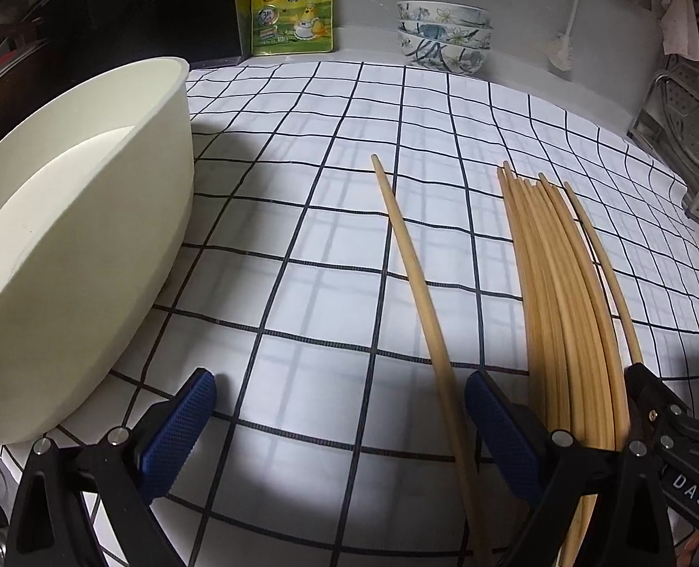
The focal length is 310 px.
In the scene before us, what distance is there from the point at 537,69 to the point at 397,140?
361mm

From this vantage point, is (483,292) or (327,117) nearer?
(483,292)

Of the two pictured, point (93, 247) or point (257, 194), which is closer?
point (93, 247)

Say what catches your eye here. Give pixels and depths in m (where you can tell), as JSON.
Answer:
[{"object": "yellow seasoning pouch", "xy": [290, 4]}, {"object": "checked cloth", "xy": [321, 228], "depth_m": 0.158}, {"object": "cream tub", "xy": [61, 248]}]

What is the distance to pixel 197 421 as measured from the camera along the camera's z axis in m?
0.088

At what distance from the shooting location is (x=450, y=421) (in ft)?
0.346

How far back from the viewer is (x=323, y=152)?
0.648 feet

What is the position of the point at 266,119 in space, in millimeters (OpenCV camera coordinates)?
(-68, -136, 226)

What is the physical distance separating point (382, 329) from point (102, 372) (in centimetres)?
12.0

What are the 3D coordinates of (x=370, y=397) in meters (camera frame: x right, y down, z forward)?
(0.008, 0.042, 0.111)

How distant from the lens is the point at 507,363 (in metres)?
0.120

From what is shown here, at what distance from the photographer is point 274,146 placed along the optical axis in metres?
0.202

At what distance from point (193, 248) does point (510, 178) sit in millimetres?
207

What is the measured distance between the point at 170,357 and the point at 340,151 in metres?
0.164

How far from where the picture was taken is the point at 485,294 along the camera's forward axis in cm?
13.9

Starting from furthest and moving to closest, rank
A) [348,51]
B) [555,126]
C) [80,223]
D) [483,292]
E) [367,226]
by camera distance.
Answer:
[348,51]
[555,126]
[367,226]
[483,292]
[80,223]

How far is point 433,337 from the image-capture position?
0.125 meters

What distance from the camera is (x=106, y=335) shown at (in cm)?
8.8
